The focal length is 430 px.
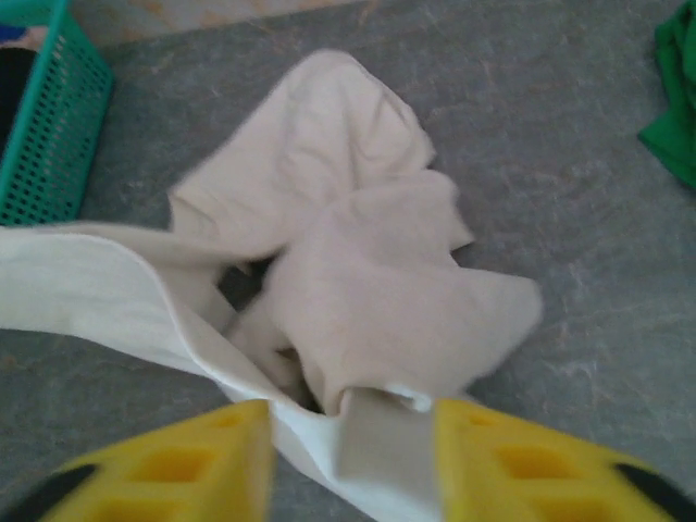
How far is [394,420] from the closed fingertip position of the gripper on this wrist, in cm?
17.1

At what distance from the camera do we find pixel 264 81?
47.2 centimetres

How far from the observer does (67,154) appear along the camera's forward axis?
0.48 metres

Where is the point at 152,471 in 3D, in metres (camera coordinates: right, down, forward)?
(-0.033, 0.035, 0.069)

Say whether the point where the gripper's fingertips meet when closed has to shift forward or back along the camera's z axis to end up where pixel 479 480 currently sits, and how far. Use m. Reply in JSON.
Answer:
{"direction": "back", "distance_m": 0.031}

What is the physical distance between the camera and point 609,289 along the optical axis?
30.4 cm

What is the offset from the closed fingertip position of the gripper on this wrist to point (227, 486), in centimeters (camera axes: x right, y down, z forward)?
(-1.9, -0.2, -3.1)

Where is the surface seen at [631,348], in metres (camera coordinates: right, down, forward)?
(0.192, 0.063, 0.290)

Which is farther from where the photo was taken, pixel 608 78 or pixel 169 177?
pixel 169 177

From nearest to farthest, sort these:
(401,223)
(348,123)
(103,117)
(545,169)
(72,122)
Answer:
(401,223), (545,169), (348,123), (72,122), (103,117)

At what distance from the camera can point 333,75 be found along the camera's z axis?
15.58 inches

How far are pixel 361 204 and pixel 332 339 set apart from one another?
110mm

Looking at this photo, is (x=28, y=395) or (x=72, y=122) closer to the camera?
(x=28, y=395)

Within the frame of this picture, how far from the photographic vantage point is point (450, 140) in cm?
37.9

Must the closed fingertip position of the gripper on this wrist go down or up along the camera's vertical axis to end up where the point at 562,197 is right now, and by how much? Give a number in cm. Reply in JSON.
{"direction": "up", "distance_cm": 8.3}

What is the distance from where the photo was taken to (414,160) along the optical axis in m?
0.37

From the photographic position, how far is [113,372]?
423 mm

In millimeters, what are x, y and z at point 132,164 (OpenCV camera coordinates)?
(-262, -110, 502)

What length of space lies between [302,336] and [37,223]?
1.176 ft

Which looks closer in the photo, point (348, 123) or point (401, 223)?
point (401, 223)

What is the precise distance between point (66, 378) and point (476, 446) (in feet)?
1.64

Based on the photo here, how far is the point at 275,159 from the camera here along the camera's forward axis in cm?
40.8

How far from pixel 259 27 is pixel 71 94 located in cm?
22.7

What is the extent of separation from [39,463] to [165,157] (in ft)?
1.12

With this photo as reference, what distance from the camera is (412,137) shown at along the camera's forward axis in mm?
370

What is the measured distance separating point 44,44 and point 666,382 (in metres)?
0.64

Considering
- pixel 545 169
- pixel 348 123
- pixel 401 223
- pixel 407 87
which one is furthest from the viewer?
pixel 407 87
